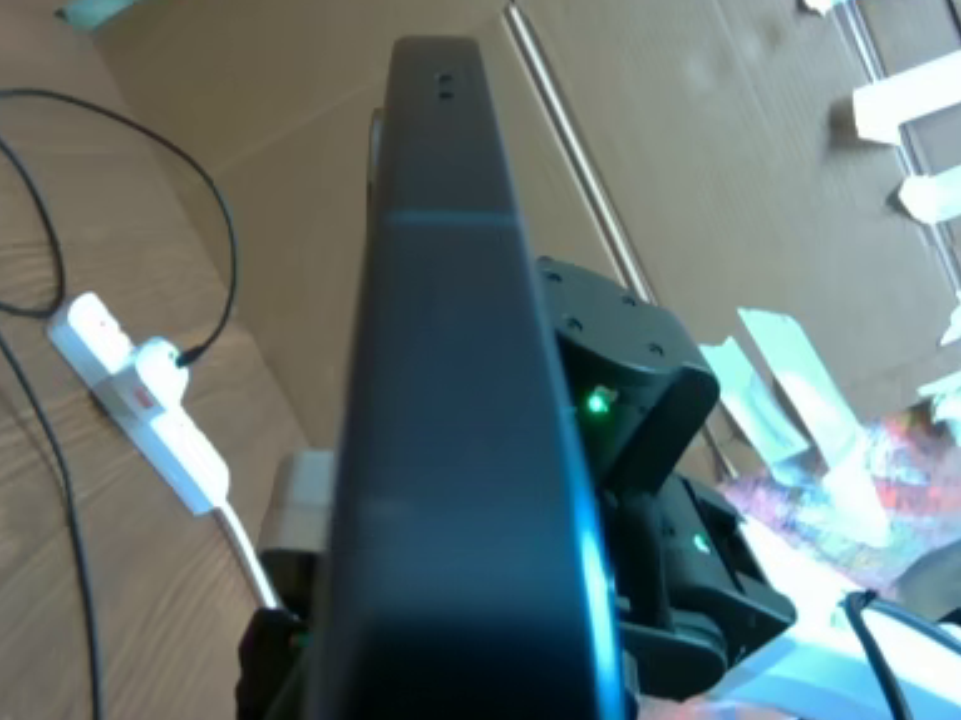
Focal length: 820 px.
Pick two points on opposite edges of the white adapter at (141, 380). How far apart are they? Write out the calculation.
True span ≈ 20.0 cm
Edges: (75, 299), (226, 483)
Span in the image = √((226 - 75)² + (483 - 299)²) = 238 px
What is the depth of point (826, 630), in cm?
31.1
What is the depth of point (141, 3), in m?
0.94
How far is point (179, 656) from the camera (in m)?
0.59
